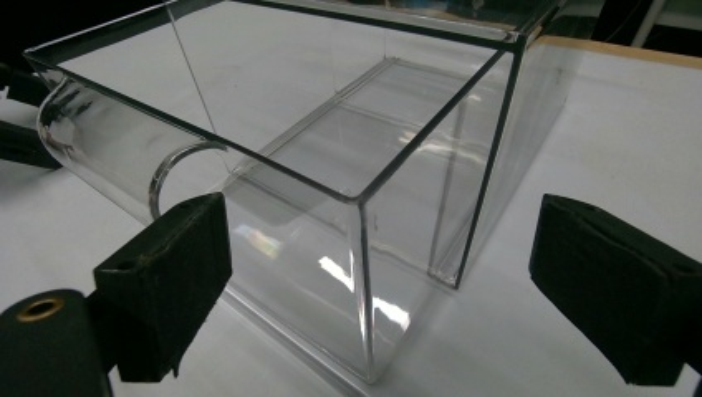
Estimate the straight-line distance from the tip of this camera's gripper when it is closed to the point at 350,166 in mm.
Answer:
118

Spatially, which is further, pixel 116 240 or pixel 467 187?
pixel 116 240

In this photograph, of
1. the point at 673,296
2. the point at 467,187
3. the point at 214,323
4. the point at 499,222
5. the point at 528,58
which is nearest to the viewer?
the point at 673,296

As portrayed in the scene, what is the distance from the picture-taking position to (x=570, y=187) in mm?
204

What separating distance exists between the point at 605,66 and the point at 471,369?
0.294 meters

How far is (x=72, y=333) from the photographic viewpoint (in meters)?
0.052

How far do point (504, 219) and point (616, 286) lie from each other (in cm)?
12.6

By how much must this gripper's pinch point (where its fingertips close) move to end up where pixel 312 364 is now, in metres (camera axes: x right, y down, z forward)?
(-0.024, 0.061, 0.033)

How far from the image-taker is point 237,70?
7.36 inches

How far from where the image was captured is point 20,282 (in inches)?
7.30

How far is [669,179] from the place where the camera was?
0.204 meters

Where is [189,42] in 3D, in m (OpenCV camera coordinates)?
(-0.076, -0.074, 0.170)

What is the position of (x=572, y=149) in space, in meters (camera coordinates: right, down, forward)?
(0.141, -0.031, 0.228)

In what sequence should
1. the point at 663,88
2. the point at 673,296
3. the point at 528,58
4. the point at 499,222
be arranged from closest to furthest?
1. the point at 673,296
2. the point at 528,58
3. the point at 499,222
4. the point at 663,88

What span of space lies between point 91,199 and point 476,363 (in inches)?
9.52

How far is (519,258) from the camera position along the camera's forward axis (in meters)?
0.173

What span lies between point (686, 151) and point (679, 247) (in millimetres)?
86

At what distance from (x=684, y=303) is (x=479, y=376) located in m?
0.092

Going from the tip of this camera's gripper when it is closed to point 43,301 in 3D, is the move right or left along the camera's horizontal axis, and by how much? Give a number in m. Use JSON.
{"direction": "left", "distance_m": 0.059}

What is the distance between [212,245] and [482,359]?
11.5 cm

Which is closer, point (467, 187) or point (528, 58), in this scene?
point (528, 58)

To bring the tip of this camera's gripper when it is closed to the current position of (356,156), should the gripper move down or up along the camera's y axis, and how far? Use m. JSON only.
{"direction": "up", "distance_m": 0.034}

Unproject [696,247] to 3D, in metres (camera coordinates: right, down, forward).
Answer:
(0.165, 0.024, 0.171)

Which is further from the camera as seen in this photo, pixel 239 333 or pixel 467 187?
pixel 239 333

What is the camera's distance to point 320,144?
9.45 inches

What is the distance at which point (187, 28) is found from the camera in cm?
16.6

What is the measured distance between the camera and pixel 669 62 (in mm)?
309
